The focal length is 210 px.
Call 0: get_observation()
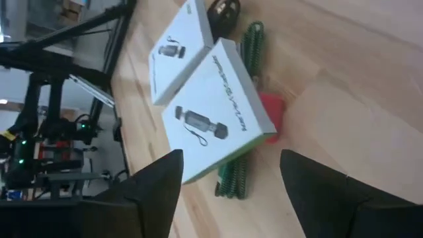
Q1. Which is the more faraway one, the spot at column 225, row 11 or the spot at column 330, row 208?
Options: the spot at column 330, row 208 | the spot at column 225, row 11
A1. the spot at column 225, row 11

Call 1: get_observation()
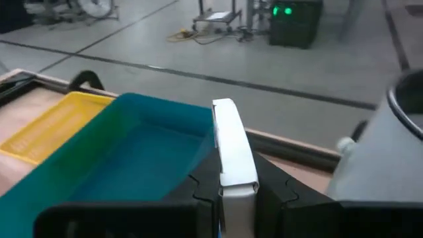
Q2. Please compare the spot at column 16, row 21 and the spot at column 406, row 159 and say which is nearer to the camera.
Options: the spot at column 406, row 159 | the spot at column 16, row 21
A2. the spot at column 406, row 159

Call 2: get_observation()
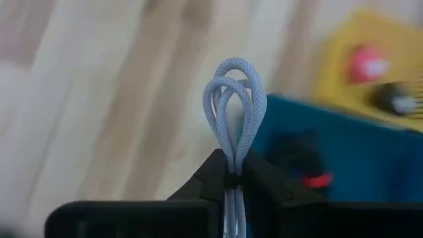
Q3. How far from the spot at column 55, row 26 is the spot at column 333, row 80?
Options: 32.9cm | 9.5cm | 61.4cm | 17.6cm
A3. 32.9cm

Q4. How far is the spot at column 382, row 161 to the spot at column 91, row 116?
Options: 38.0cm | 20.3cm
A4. 38.0cm

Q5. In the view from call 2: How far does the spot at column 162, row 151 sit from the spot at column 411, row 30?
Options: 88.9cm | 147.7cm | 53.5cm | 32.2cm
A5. 32.2cm

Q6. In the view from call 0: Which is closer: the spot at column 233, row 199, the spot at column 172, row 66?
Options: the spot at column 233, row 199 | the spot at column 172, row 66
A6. the spot at column 233, row 199

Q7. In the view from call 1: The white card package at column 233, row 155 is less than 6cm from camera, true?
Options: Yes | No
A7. No

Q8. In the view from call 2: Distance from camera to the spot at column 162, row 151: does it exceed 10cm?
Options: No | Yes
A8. Yes

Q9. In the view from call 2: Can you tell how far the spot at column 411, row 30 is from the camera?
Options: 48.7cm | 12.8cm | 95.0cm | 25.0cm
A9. 25.0cm

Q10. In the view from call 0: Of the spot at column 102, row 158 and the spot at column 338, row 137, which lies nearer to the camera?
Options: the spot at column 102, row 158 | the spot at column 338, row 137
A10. the spot at column 338, row 137

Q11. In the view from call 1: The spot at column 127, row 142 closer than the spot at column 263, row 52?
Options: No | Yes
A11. Yes

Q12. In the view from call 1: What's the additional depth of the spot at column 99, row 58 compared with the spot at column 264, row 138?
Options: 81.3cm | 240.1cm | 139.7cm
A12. 240.1cm

